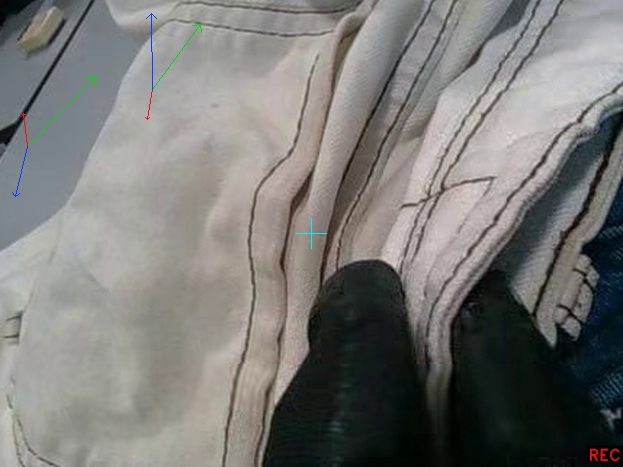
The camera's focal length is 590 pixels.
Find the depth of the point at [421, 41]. It's 5.1 in away.
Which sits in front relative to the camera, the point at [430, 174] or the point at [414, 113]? Pretty sure it's the point at [430, 174].
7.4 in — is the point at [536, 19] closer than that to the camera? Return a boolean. True
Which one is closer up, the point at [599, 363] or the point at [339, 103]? the point at [599, 363]
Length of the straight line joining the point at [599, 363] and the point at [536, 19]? They're about 2.6 in apart.
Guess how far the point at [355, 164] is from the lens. 5.0 in, roughly.
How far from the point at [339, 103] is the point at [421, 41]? 0.9 in or so.
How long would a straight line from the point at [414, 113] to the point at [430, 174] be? Roughly 1.2 in.
